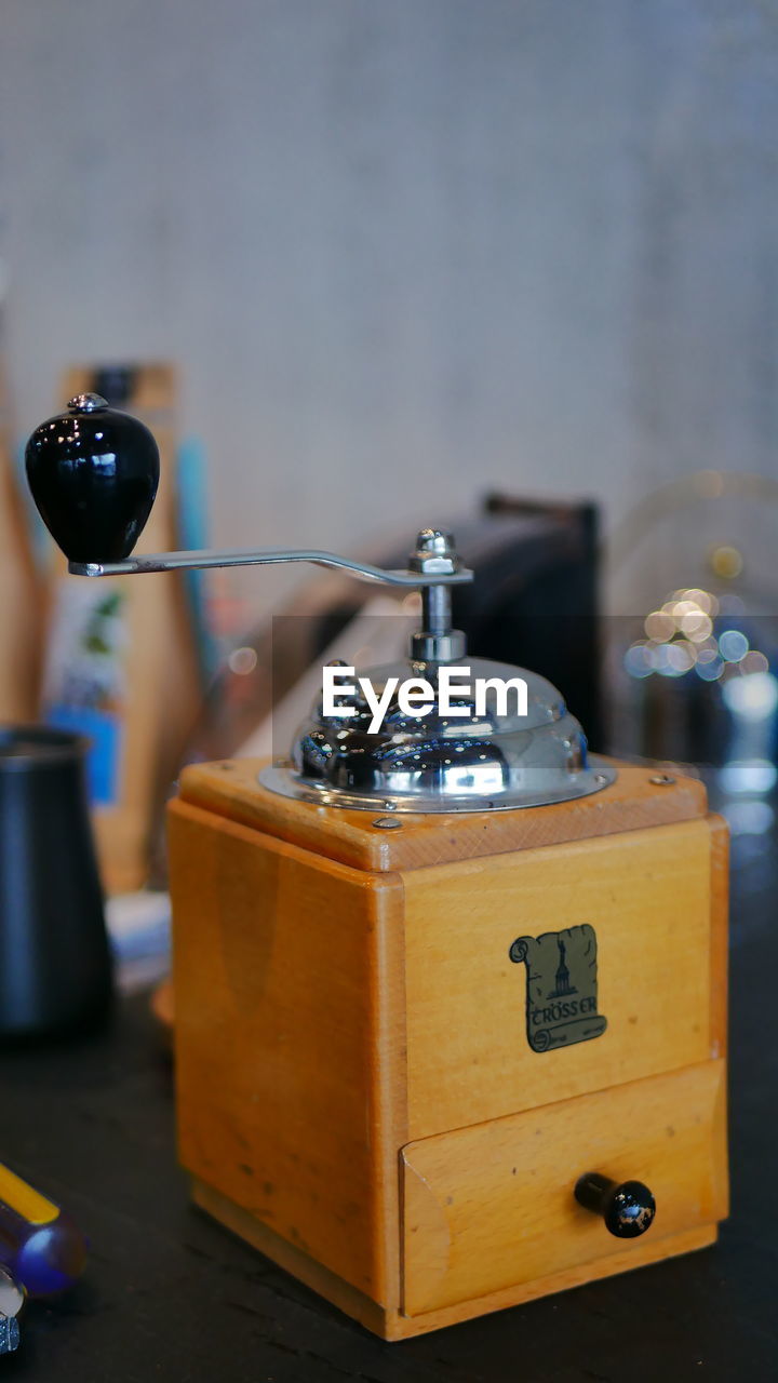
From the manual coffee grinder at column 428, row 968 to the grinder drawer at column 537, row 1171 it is 6.4 centimeters.
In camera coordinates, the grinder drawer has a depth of 53.3 centimeters.
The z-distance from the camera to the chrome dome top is 53.3 centimeters.
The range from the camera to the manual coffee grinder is 51.2 centimeters.
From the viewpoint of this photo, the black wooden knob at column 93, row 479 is 49.1 centimeters away.
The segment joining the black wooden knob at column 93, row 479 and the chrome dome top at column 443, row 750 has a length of 11.3 centimeters.
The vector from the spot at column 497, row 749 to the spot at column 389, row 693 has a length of 3.2 centimeters.
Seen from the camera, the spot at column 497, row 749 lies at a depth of 53.6 centimeters.
